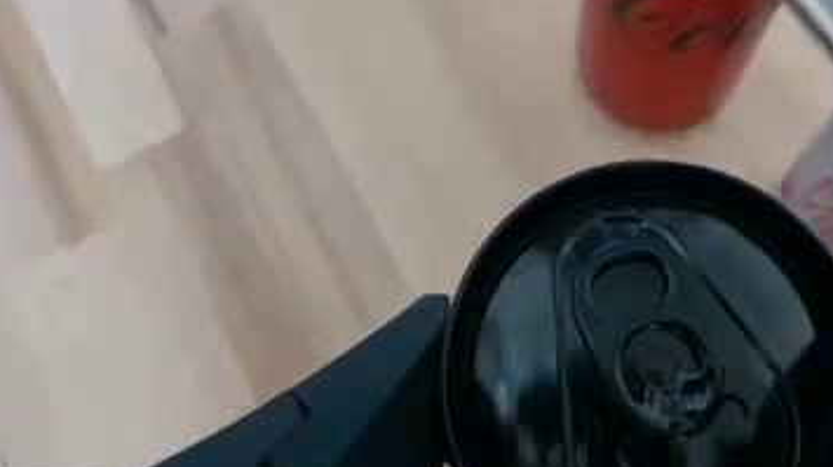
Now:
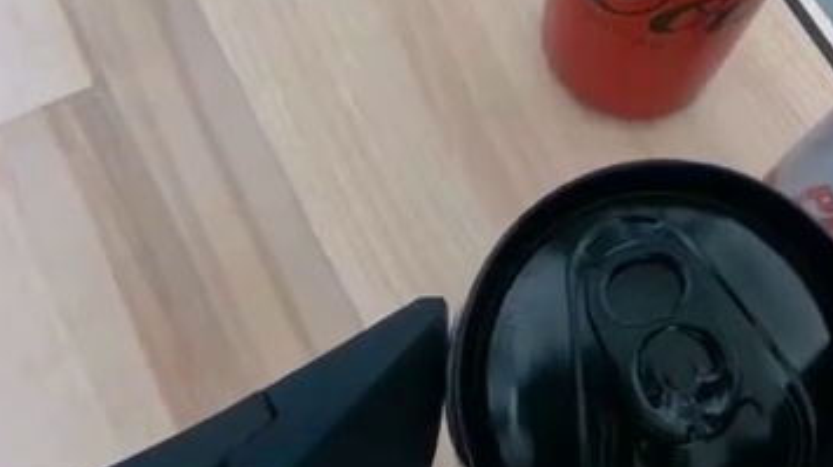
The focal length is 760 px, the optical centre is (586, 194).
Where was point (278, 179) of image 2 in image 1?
[348, 204]
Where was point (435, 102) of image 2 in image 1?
[485, 126]
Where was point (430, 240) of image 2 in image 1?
hidden
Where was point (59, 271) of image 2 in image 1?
[165, 292]
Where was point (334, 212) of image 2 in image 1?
[402, 227]
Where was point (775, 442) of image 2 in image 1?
moved
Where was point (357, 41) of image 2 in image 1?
[415, 76]
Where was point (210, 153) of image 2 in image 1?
[288, 184]
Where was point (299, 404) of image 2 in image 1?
on the gripper
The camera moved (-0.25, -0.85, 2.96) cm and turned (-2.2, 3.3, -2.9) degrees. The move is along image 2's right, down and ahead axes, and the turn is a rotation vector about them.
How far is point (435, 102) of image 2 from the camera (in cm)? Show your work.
Same point in image 1: (485, 126)
Lens distortion: small
Corrected for the turn = (485, 126) rotated by (2.2, -3.3, 2.9) degrees = (444, 89)
Disparity in y = 89 − 102 = -13 px
Pixels from centre = 89 − 194 = -105 px
Depth = (focal length × move down − pixels from centre × move ahead) ÷ disparity = (760 × (-0.85) − (-105) × 2.96) ÷ (-13) = (-646 − (-310.8)) ÷ (-13) = -335.2 ÷ (-13) = 25.8 cm
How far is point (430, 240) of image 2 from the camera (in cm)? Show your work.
Same point in image 1: hidden, so can't triangulate
Depth by eye ≈ 25.0 cm
